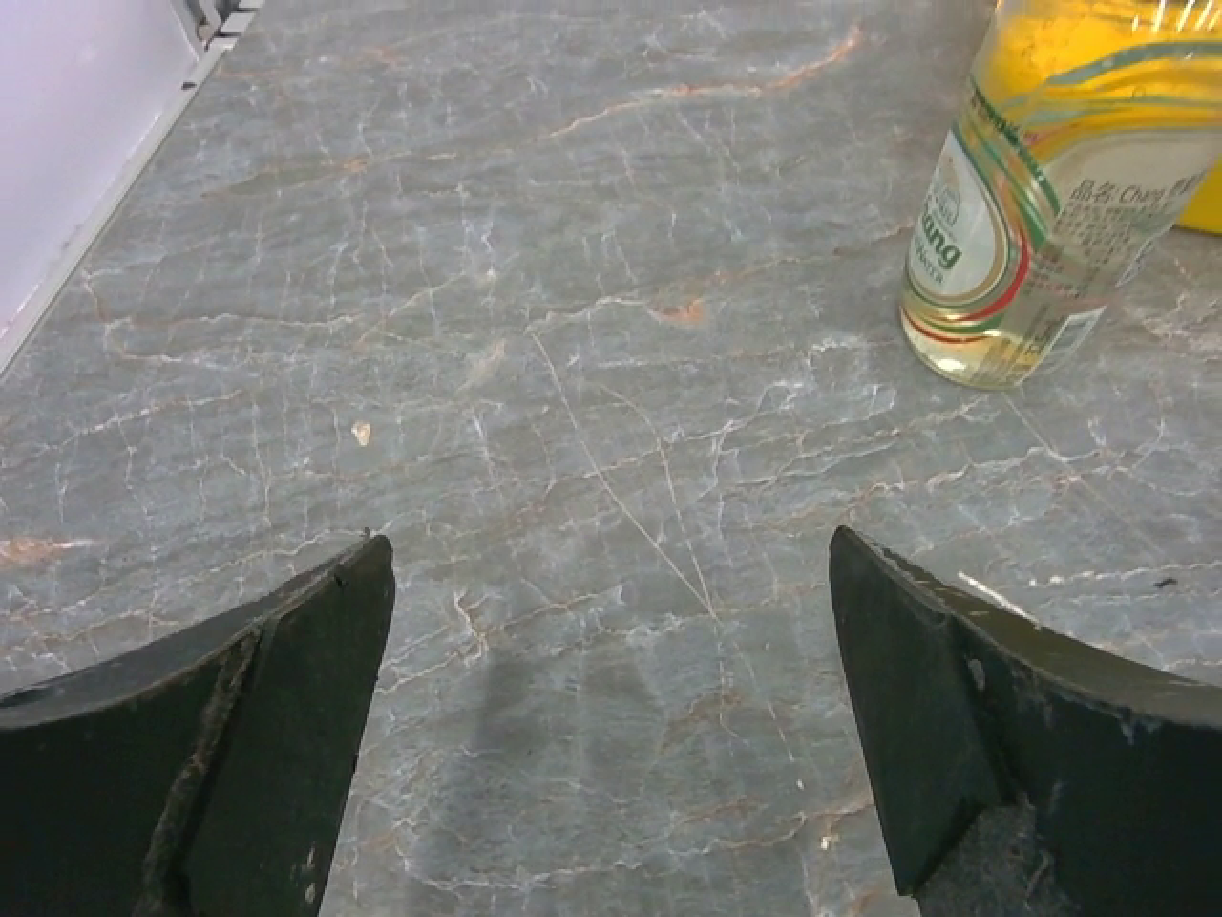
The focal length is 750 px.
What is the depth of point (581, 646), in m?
0.215
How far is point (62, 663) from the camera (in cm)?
22.0
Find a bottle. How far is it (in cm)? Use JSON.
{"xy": [1083, 142], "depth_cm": 17.7}
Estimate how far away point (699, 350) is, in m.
0.273
